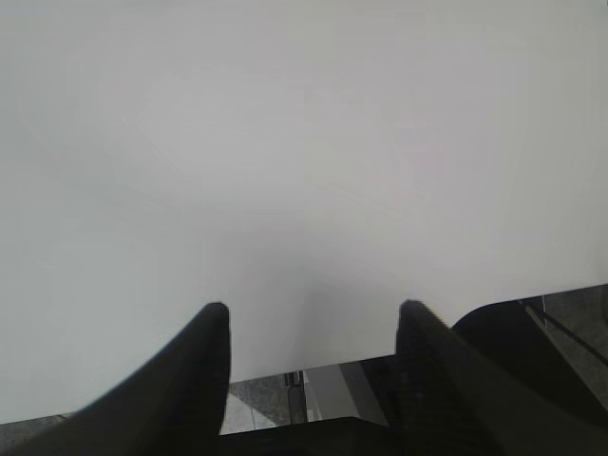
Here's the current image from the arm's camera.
Q1. Depth estimate for the spot at (x=220, y=120), please.
[A] 33.1 centimetres
[B] 18.2 centimetres
[C] 108.9 centimetres
[D] 60.0 centimetres
A1. [A] 33.1 centimetres

Q2. Which object, the spot at (x=172, y=389) or the spot at (x=466, y=109), has more distance to the camera?
[A] the spot at (x=172, y=389)
[B] the spot at (x=466, y=109)
A2. [B] the spot at (x=466, y=109)

Q3. What is the direct line distance between the spot at (x=466, y=109) and the spot at (x=470, y=201)?
[A] 6.7 centimetres
[B] 3.6 centimetres
A3. [A] 6.7 centimetres

Q4. What distance is there between the spot at (x=362, y=33) and the spot at (x=295, y=33)?
[A] 4.7 centimetres
[B] 9.1 centimetres
[C] 1.3 centimetres
[D] 2.5 centimetres
A4. [A] 4.7 centimetres

Q5. What's the spatial distance between the spot at (x=220, y=120) and the spot at (x=172, y=389)?
[A] 16.2 centimetres
[B] 27.2 centimetres
[C] 9.6 centimetres
A5. [B] 27.2 centimetres

